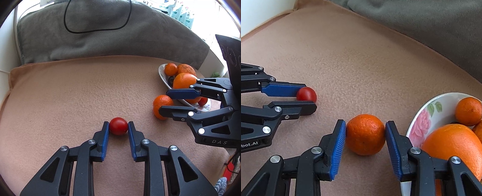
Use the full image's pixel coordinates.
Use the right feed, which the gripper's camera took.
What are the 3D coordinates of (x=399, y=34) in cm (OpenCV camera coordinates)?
(7.2, -12.0, 23.9)

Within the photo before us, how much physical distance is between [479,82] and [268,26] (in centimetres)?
49.6

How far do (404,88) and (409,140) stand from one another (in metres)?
0.101

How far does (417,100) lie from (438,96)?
33 millimetres

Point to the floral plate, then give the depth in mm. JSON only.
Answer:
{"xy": [421, 125], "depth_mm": 131}

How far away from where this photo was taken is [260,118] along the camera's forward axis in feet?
0.315

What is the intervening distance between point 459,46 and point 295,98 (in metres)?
0.247

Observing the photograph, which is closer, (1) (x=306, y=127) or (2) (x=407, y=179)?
(2) (x=407, y=179)

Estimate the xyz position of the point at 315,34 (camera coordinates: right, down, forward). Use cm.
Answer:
(-9.1, -12.5, 24.4)

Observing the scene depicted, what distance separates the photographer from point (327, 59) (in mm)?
207

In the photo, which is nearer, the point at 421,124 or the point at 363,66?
the point at 421,124

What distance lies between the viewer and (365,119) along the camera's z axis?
0.123 meters

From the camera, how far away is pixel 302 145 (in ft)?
0.447

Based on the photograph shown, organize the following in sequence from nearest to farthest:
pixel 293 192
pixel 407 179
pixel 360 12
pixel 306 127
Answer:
pixel 407 179 < pixel 293 192 < pixel 306 127 < pixel 360 12

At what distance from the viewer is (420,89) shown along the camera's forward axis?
0.596ft

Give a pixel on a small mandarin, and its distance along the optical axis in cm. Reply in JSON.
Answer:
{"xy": [469, 111], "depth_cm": 11.8}

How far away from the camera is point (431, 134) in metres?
0.112

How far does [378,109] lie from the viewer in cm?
16.5

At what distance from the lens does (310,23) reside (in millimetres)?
269
